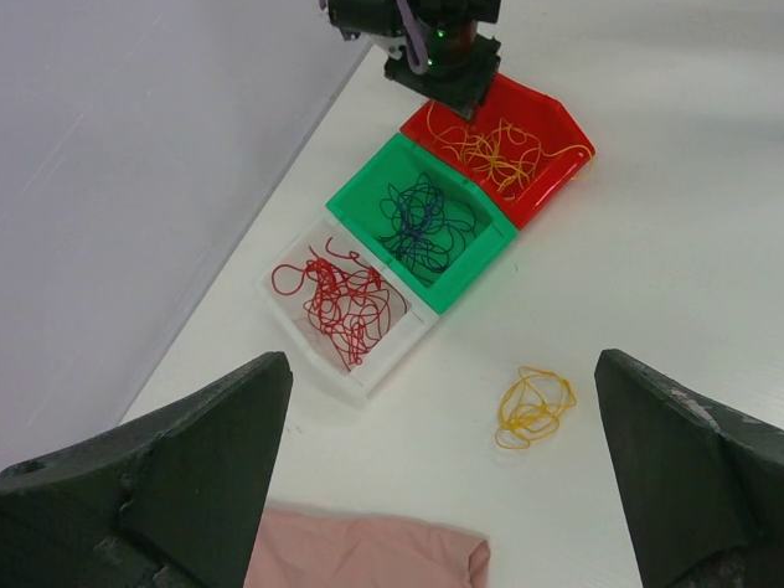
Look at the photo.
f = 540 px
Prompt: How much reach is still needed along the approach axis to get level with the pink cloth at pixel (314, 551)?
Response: The gripper's remaining advance to be level with the pink cloth is 2.0in.

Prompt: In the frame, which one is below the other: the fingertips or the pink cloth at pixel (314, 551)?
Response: The pink cloth at pixel (314, 551) appears below the fingertips in the frame.

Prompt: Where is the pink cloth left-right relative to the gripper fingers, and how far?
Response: The lateral move that lines the hand up with the pink cloth is 4.9in to the left.

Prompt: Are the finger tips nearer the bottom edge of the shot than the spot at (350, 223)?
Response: Yes.

